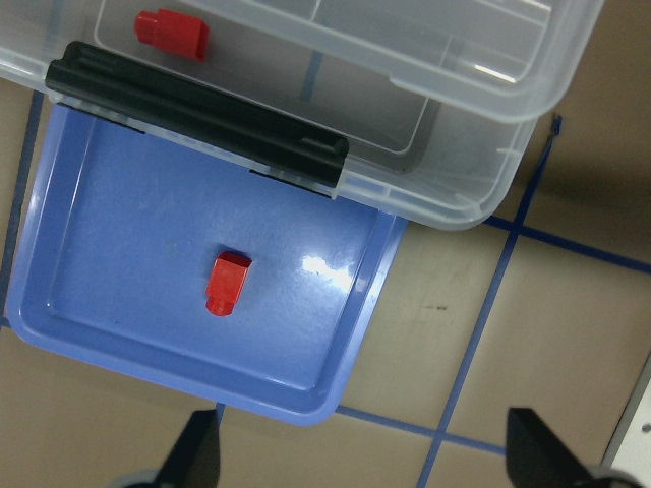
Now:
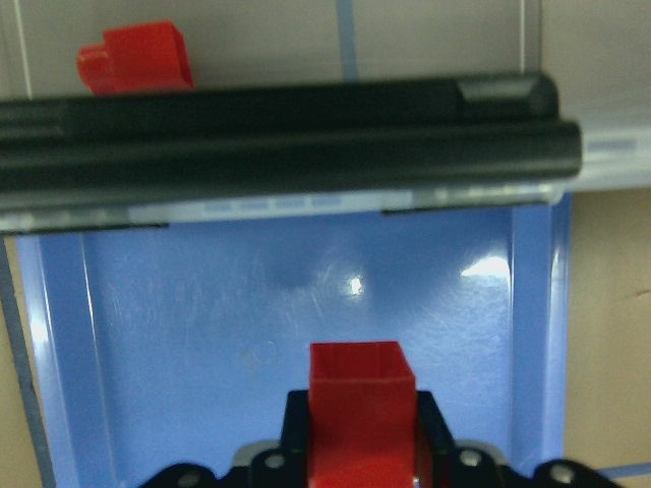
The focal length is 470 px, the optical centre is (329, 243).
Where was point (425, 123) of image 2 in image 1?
[279, 135]
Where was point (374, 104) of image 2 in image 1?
[260, 117]
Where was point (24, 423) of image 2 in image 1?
[5, 231]
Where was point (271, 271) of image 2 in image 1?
[206, 197]
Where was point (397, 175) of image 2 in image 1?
[256, 153]
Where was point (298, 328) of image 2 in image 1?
[210, 241]
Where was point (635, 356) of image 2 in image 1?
[421, 348]
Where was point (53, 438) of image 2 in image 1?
[23, 244]
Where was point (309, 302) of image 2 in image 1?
[224, 227]
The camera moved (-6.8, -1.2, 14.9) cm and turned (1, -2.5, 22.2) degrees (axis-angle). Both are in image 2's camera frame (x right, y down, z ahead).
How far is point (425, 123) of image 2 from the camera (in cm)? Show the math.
Same point in image 1: (279, 135)
Lens distortion: small
Corrected for the turn = (279, 135) rotated by (-1, 2.5, -22.2) degrees = (264, 167)
Disparity in x = 264 − 425 = -161 px
Pixels from centre = 264 − 329 = -65 px
Depth = (focal length × move right − pixels from centre × move ahead) / disparity = (470 × (-6.8) − (-65) × 14.9) / (-161) = (-3196 − (-968.5)) / (-161) = -2227.5 / (-161) = 13.8 cm
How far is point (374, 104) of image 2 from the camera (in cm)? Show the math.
Same point in image 1: (260, 117)
Lens distortion: small
Corrected for the turn = (260, 117) rotated by (-1, 2.5, -22.2) degrees = (240, 157)
Disparity in x = 240 − 374 = -134 px
Pixels from centre = 240 − 329 = -89 px
Depth = (focal length × move right − pixels from centre × move ahead) / disparity = (470 × (-6.8) − (-89) × 14.9) / (-134) = (-3196 − (-1326.1)) / (-134) = -1869.9 / (-134) = 14.0 cm
